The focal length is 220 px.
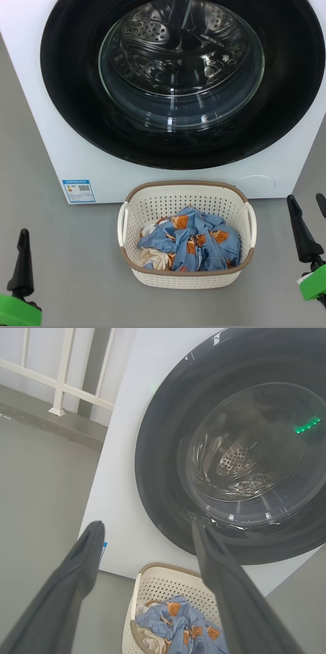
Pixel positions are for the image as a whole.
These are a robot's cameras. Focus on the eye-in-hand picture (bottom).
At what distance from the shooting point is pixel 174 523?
48.8 centimetres

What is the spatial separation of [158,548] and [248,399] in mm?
391

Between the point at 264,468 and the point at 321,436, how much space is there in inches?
4.63

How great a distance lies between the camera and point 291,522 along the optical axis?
1.639 feet

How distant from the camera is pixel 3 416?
42.91 inches

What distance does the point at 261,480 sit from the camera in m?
0.512

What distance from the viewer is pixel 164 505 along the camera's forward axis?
466 mm

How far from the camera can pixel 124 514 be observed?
1.666ft

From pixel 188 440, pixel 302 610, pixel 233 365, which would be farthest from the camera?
pixel 302 610

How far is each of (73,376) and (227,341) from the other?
95.6 centimetres

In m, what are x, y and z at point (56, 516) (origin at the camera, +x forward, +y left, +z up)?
(0.729, 0.351, -0.083)

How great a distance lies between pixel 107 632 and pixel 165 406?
507mm

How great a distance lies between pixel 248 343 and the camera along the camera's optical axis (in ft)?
1.009

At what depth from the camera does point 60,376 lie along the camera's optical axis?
1007 mm

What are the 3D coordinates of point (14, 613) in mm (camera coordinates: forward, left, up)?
(464, 318, -263)

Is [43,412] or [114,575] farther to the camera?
[43,412]

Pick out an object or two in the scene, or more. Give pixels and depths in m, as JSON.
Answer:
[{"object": "door", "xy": [163, 463], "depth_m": 0.420}, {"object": "white railing", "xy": [60, 381], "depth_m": 1.023}]

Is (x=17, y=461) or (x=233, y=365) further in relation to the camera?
(x=17, y=461)
